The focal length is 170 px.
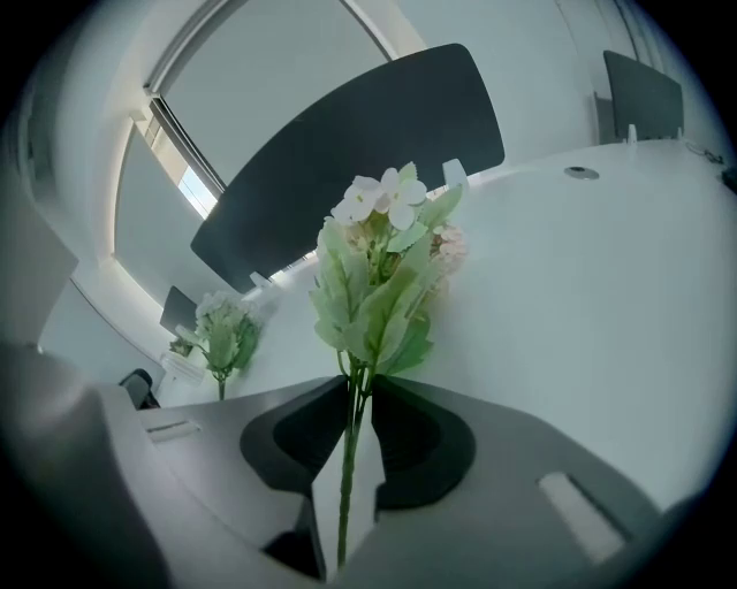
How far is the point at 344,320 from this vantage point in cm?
10.8

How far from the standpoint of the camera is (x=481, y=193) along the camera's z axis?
232 millimetres

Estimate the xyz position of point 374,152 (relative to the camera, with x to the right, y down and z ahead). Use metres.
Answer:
(0.016, -0.231, 0.245)

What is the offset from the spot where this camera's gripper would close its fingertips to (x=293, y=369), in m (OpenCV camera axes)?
(-0.081, 0.044, 0.086)

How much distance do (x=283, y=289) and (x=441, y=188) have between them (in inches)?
15.60

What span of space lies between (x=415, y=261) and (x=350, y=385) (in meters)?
0.090

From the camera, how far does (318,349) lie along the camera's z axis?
0.196 meters

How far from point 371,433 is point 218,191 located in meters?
0.902

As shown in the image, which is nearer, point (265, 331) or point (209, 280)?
point (265, 331)

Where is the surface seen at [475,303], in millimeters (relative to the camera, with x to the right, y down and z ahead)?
(92, 10, 132)

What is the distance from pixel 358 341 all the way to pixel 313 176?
0.307 metres

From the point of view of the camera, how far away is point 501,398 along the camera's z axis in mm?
79

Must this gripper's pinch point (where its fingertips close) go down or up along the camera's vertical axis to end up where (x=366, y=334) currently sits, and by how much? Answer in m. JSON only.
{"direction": "up", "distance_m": 0.027}

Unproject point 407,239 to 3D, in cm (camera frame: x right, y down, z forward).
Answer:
(2.8, -3.5, 11.4)

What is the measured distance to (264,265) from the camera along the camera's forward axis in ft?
1.388

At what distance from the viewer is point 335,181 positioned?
0.922 feet

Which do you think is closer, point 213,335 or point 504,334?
point 504,334

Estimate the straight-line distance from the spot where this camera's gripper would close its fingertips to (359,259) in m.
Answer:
0.073

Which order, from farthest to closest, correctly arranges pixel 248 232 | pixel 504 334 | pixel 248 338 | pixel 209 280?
pixel 209 280 > pixel 248 232 > pixel 248 338 > pixel 504 334

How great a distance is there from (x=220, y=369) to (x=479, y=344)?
1.147 ft

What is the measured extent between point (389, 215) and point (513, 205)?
0.205 m

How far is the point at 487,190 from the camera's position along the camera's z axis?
231 millimetres

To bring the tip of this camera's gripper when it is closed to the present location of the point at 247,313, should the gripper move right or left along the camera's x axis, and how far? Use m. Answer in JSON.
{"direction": "left", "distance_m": 0.212}

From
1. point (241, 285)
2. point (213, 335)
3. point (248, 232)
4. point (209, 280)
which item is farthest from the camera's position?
point (209, 280)

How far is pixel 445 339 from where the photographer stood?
0.126 meters

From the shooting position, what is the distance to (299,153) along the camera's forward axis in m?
0.245

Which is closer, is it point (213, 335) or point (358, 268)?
point (358, 268)
